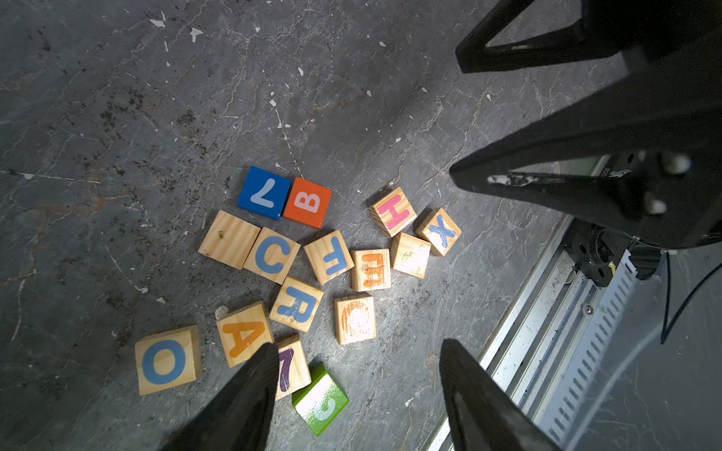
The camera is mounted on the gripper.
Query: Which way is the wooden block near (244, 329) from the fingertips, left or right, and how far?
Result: 7.7 cm to the left
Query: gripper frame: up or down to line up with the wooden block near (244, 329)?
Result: Down
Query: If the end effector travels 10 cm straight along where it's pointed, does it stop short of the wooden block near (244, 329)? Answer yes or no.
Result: No
